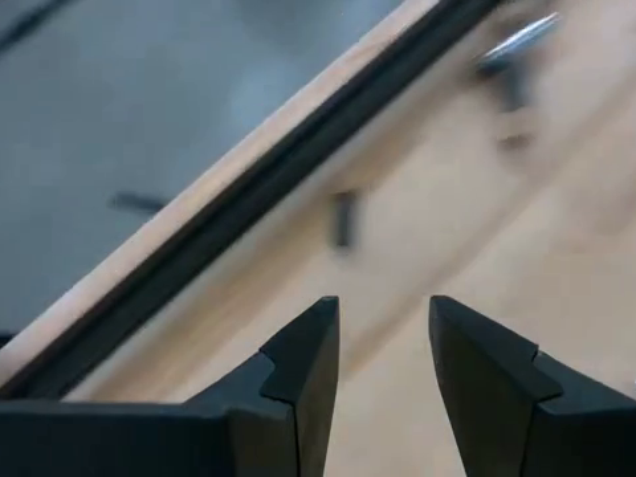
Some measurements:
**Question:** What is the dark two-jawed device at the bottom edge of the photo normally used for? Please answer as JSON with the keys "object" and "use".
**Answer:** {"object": "gripper", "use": "grasping and holding objects"}

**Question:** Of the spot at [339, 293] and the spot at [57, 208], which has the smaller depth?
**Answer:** The spot at [339, 293]

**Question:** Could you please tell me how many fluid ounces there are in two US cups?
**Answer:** There are 16 US fluid ounces in two US cups.

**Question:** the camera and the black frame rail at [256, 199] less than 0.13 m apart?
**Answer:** No

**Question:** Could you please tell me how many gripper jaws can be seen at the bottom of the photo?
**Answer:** Two gripper jaws can be seen at the bottom of the photo.

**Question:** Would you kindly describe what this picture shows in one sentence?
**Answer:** The picture is a blurry view past dark gripper jaws of a pale, wood-coloured surface with a few small items on it, a long black strip running diagonally along its edge, and a grey area beyond.

